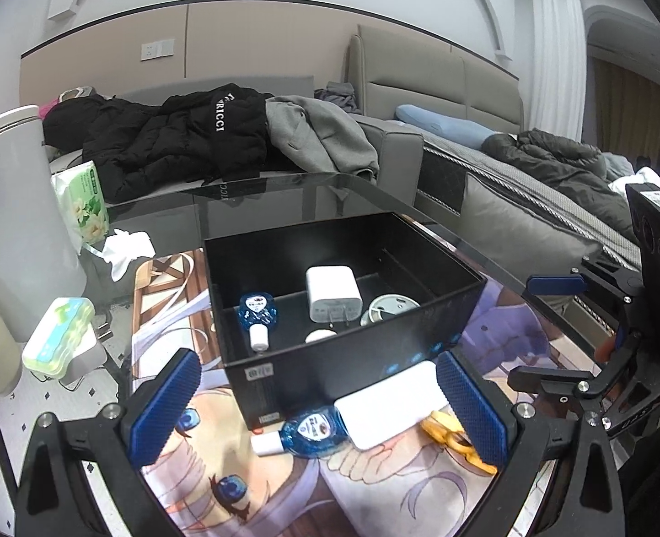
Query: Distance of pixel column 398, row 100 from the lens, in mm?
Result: Approx. 1360 millimeters.
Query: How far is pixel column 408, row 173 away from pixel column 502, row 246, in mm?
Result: Approx. 456 millimeters.
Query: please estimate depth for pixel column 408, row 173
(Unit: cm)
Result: Approx. 97 centimeters.
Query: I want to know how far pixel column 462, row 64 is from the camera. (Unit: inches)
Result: Approx. 57 inches.
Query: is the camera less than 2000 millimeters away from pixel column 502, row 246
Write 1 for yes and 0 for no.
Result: 1
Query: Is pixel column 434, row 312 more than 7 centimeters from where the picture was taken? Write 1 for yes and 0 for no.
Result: 1
